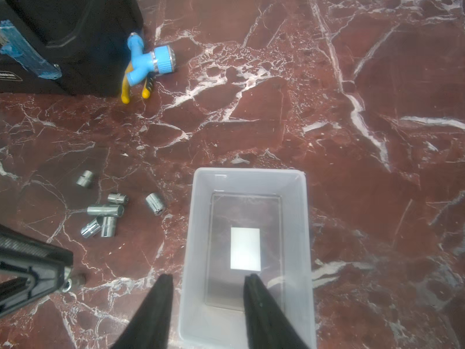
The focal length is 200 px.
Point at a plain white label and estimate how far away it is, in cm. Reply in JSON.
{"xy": [245, 236], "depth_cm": 24.6}
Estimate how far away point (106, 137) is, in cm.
33.3
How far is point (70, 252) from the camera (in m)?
0.147
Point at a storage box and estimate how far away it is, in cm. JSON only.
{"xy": [249, 208], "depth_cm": 25.6}
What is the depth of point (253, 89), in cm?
31.2
